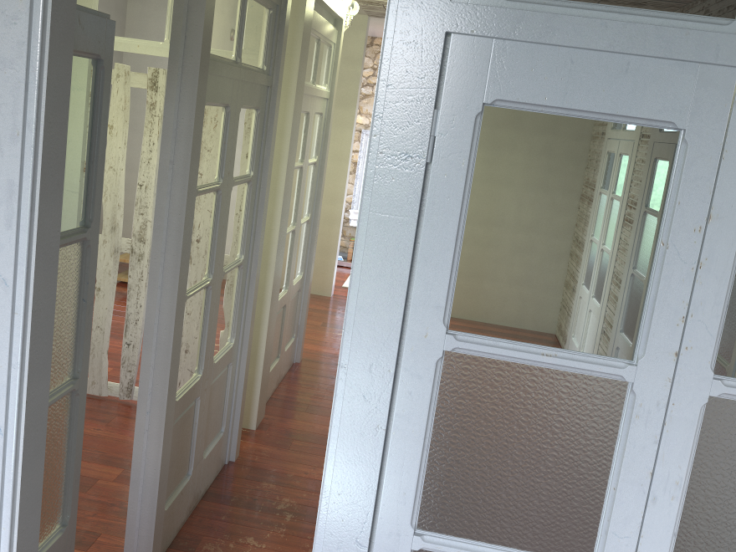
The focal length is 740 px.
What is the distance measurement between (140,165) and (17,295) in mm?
3021

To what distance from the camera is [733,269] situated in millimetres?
1384

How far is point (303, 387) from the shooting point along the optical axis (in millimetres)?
5440

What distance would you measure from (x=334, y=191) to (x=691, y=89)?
665 centimetres

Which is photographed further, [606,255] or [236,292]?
[236,292]

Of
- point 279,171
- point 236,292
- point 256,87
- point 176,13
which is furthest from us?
point 279,171

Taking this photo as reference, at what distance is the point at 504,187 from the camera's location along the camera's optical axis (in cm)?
141

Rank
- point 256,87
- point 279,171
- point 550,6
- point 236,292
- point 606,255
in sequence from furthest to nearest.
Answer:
point 279,171
point 236,292
point 256,87
point 606,255
point 550,6

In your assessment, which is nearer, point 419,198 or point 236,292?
point 419,198

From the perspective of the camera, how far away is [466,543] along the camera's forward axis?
1556 mm

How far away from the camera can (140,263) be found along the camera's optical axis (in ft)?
14.9

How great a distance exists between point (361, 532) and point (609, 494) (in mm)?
501

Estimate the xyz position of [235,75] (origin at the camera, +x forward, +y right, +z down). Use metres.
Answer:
(3.13, -0.57, -0.86)

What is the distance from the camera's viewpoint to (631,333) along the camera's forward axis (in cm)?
144

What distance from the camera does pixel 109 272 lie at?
4.58 metres

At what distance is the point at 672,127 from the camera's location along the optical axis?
52.9 inches

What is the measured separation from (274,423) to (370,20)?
191 inches

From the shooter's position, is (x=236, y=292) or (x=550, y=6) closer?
(x=550, y=6)

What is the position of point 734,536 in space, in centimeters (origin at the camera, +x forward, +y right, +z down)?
(149, 71, 51)

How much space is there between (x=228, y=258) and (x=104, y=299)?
0.86 meters

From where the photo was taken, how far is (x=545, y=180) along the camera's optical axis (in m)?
1.40

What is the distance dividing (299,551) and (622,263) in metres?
2.57

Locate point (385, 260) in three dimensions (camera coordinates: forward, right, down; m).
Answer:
(1.44, 0.03, -0.03)
